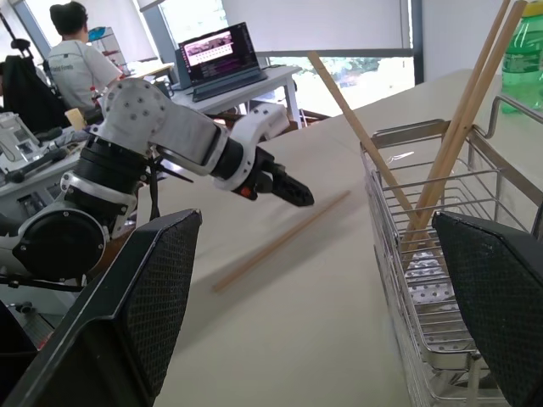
Taking depth into account, pixel (433, 170) and pixel (293, 211) are 23 centimetres apart.
Pixel (433, 170) is at a depth of 28 centimetres.
Between pixel (293, 211) and pixel (466, 102), the nearer to the camera turns out to be pixel (466, 102).
The camera sees pixel (116, 263) at a depth of 7 centimetres.
The z-distance from the camera to pixel (131, 195) is 35 centimetres.
The camera sees pixel (45, 211) at a depth of 30 centimetres.
